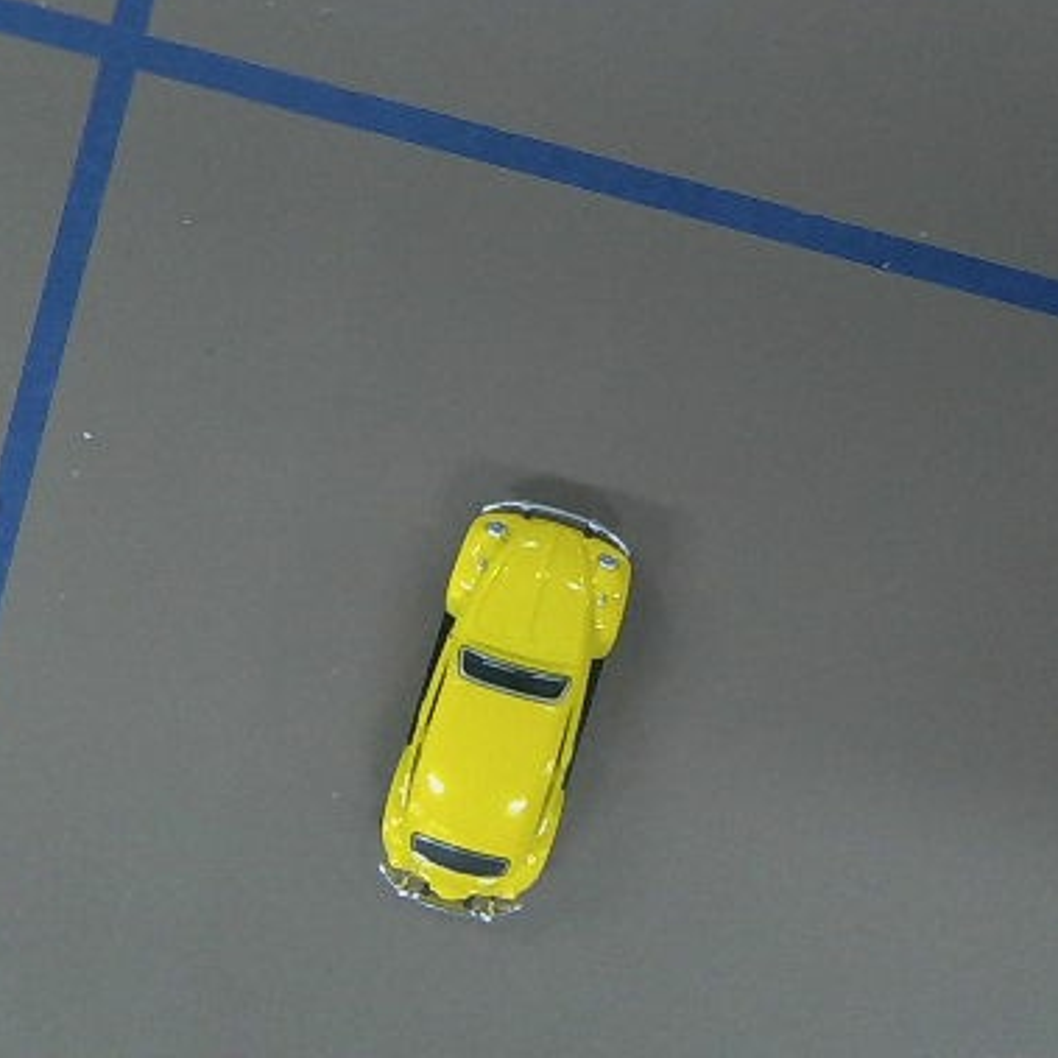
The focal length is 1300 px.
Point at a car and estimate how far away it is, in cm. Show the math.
Position in the image: (540, 576)
Endpoints: (447, 912), (561, 511)
Apparent span = √((561 - 447)² + (912 - 511)²) = 417 px
Actual span ≈ 11.5 cm
Distance = focal length × actual span / apparent span = 1300 × 11.5 / 417 = 35.9 cm
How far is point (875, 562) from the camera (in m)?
0.371
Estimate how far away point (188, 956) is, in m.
0.378
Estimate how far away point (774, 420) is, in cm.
36.9
